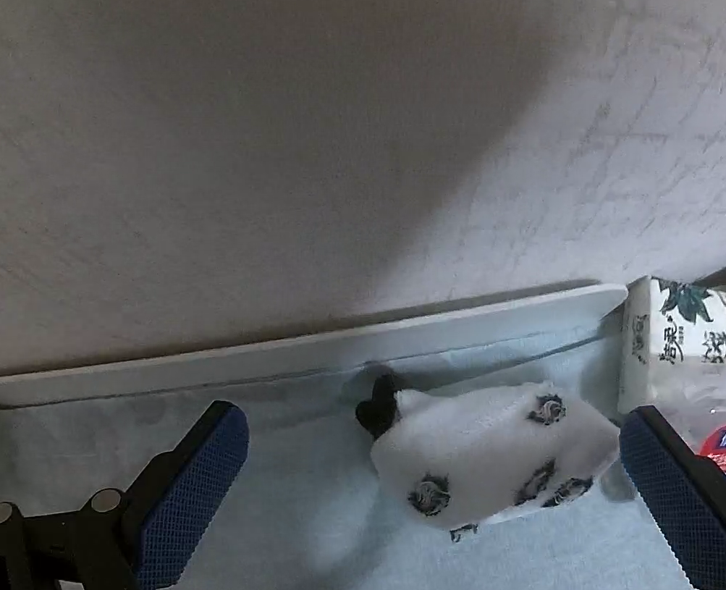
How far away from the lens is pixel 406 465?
0.387 feet

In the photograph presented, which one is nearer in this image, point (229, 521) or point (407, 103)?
point (407, 103)

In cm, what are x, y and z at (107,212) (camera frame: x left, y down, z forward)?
(5.7, -1.8, 8.6)

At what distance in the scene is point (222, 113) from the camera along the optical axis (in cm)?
7.1

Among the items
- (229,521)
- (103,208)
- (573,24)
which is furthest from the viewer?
(229,521)

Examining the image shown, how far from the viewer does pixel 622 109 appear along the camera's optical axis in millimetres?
78

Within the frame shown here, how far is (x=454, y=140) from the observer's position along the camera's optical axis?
0.084 meters

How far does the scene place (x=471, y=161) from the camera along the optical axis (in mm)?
90

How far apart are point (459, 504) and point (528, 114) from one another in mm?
101

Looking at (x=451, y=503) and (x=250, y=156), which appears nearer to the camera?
(x=250, y=156)

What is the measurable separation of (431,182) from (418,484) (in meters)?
0.081

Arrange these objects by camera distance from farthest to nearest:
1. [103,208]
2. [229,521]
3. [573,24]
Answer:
[229,521], [103,208], [573,24]

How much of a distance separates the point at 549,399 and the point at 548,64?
9.3cm

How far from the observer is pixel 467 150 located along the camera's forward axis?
0.087m

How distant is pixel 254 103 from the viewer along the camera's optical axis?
7.1 centimetres

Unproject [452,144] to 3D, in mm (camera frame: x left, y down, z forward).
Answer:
(-17, -31, 85)

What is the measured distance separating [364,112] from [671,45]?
0.206ft

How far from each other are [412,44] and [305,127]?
0.025 meters

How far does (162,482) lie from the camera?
7.9 cm

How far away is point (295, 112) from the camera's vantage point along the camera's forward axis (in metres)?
0.074

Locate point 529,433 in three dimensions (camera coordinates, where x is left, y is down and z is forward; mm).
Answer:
(-47, 40, 117)

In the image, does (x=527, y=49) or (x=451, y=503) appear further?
(x=451, y=503)

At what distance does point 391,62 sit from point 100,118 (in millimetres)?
53
